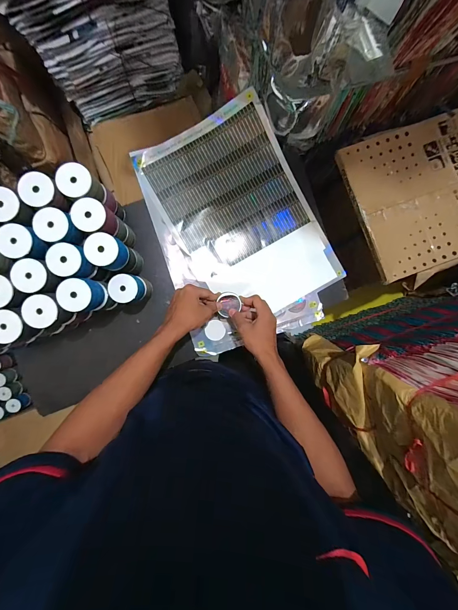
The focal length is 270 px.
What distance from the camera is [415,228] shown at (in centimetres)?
62.9

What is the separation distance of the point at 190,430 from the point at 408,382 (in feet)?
1.539

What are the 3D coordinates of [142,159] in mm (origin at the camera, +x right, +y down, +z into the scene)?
(-197, -333, 610)

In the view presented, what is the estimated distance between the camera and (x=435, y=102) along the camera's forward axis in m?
0.681

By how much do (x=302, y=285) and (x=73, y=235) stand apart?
49.9 centimetres

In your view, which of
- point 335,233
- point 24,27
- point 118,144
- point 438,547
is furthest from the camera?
point 335,233

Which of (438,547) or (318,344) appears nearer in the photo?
(438,547)

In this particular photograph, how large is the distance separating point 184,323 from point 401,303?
1.257 meters

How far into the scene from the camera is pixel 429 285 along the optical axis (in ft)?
4.495

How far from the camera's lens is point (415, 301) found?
1281 millimetres

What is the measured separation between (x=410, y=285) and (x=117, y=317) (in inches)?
29.88

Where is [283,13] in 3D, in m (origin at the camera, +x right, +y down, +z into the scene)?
(0.089, -0.476, 0.436)

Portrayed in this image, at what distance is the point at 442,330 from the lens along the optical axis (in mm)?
769

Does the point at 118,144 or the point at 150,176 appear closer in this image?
the point at 150,176

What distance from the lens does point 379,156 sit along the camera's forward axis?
2.063 feet

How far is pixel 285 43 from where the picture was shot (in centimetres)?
46.0

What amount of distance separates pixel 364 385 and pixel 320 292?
0.859ft

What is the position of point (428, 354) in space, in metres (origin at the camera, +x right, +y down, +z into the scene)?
(0.477, 0.119, 0.639)

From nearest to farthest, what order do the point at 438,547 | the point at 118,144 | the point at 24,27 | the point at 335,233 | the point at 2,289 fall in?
the point at 2,289, the point at 438,547, the point at 24,27, the point at 118,144, the point at 335,233

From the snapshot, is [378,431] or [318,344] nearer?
[378,431]

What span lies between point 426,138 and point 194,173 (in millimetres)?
557

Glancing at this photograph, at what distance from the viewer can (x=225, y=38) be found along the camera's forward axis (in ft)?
2.186

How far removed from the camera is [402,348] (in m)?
0.714
